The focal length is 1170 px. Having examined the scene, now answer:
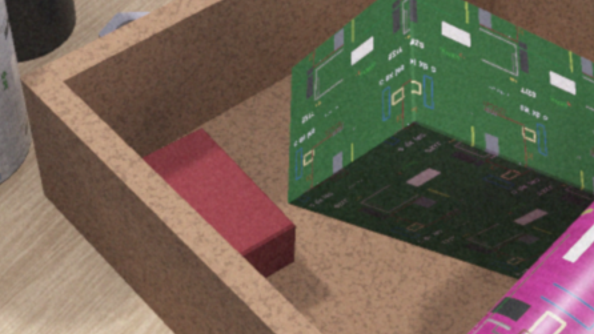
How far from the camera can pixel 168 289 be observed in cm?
47.9

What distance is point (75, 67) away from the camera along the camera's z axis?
0.501 metres

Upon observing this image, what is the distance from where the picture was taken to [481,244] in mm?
481

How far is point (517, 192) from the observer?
17.32 inches

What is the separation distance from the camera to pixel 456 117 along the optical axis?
41.0 centimetres

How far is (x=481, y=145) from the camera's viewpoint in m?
0.412

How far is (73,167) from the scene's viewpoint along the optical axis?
1.630 ft

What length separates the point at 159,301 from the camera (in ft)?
1.626

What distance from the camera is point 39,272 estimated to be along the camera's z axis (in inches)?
20.49
